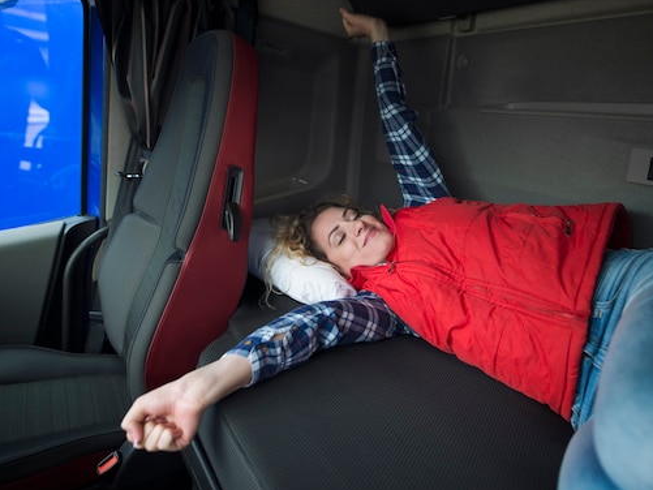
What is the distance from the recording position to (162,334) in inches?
50.4

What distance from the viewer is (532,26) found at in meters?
1.62

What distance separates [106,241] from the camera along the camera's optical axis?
6.15 ft

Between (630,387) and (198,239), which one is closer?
(630,387)

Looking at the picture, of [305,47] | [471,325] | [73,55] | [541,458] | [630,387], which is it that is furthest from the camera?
[305,47]

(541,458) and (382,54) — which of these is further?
(382,54)

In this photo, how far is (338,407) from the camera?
1.01 m

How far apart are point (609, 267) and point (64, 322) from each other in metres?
1.84

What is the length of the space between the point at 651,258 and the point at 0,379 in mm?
1754

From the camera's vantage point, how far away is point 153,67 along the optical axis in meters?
1.69

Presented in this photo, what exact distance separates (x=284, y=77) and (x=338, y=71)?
281 mm

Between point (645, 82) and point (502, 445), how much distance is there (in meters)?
1.16

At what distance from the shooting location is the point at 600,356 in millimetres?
1053

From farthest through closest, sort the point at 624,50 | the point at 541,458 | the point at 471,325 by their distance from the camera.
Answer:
the point at 624,50 > the point at 471,325 > the point at 541,458

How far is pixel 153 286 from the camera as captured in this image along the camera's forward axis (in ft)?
4.22

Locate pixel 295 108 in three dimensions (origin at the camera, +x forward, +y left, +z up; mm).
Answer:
(2209, 147, 646)

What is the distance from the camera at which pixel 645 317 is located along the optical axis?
2.54 feet

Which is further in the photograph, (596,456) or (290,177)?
(290,177)

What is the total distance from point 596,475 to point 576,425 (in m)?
0.45

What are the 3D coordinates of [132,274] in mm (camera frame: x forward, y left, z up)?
(1446, 591, -89)

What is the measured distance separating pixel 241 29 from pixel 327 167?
2.54 ft

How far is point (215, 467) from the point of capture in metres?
0.98

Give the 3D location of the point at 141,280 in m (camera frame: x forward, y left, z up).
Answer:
(1.38, 0.54, -0.10)
